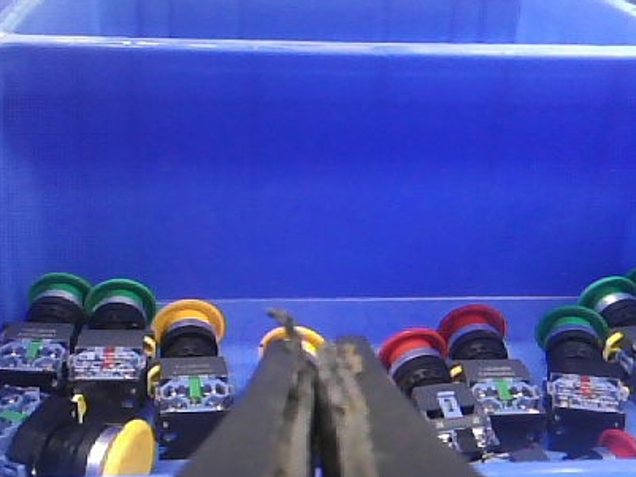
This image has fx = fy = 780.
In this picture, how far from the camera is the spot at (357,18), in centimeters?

73.6

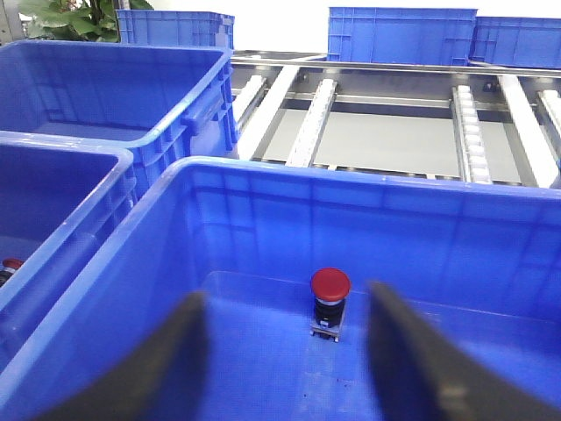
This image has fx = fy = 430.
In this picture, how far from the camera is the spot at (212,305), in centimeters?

49.5

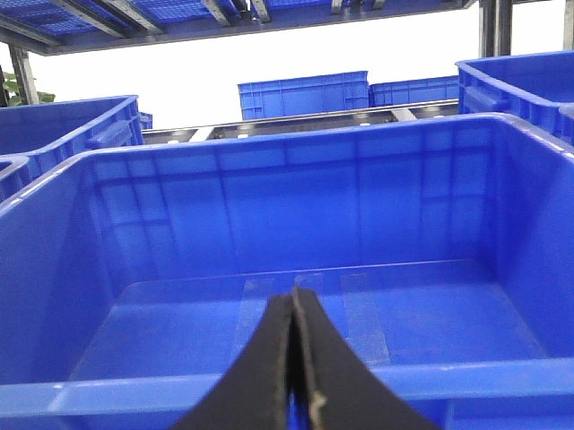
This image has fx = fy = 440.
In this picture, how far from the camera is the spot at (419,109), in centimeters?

109.4

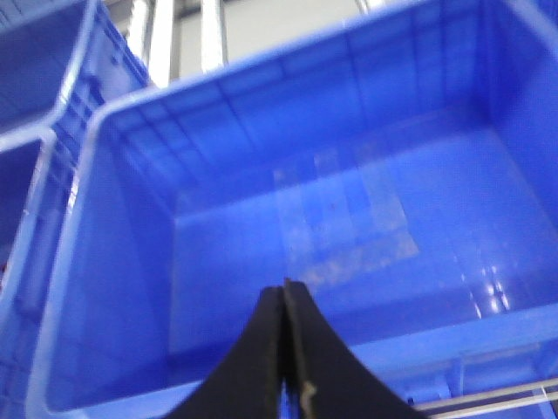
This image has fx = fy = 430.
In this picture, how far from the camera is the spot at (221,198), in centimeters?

55.9

